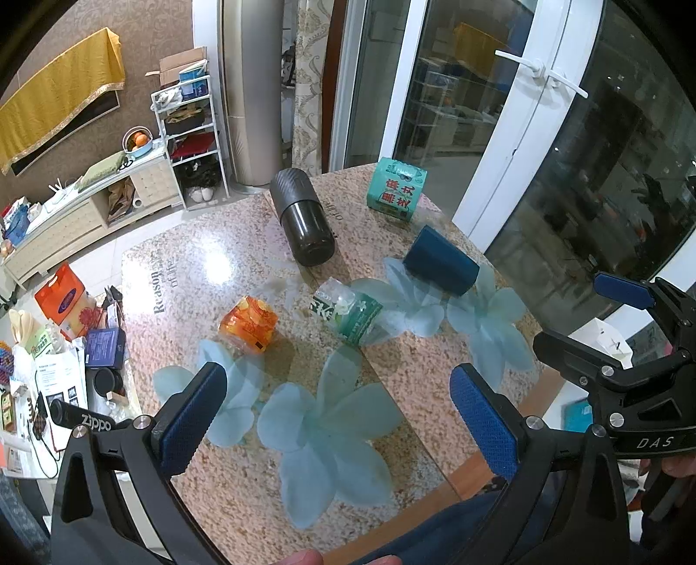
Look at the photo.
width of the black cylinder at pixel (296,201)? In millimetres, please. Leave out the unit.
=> 69
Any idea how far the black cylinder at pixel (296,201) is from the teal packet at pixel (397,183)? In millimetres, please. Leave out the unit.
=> 179
